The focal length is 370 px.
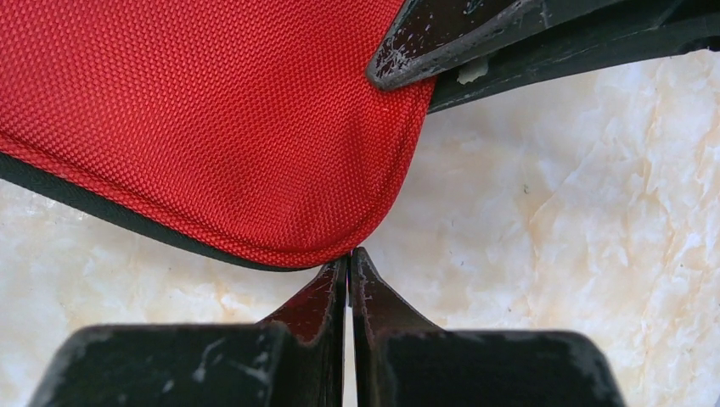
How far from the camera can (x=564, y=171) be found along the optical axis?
0.817ft

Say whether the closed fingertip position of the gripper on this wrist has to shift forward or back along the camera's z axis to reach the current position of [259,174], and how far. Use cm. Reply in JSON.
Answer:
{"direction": "back", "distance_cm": 3.3}

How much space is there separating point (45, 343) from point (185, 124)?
180 mm

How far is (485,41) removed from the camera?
0.091 metres

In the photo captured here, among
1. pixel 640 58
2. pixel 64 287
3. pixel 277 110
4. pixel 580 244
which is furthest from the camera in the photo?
pixel 580 244

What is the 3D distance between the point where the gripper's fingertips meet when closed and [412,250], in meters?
0.095

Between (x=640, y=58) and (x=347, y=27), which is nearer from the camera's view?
(x=640, y=58)

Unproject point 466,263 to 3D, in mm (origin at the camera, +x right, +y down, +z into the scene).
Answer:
(71, 38, 246)

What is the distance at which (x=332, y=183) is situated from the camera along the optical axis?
119mm

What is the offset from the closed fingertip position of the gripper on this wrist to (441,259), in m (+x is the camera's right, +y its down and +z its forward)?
(0.058, 0.015, 0.093)

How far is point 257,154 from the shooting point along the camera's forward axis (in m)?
0.116

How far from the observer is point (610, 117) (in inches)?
9.80

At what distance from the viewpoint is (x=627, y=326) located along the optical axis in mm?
289

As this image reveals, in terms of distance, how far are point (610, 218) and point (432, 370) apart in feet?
0.960

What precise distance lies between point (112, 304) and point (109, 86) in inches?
5.81

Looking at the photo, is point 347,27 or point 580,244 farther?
point 580,244

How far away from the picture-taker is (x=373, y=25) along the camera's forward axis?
0.395ft

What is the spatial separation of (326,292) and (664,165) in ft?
0.960

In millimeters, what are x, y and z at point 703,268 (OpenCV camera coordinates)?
(278, 51, 294)

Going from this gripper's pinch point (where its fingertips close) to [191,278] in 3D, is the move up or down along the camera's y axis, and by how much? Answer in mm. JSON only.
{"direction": "down", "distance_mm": 21}

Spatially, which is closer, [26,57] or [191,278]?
[26,57]

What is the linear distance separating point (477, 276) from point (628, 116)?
0.503ft

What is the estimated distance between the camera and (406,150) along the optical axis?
118 millimetres

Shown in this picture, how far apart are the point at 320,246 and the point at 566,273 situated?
223 millimetres

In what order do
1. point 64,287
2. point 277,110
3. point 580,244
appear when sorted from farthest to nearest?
point 580,244 → point 64,287 → point 277,110

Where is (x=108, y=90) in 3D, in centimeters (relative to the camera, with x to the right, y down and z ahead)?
(-7.4, -3.4, 10.6)

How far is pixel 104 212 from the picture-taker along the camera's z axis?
0.107 meters
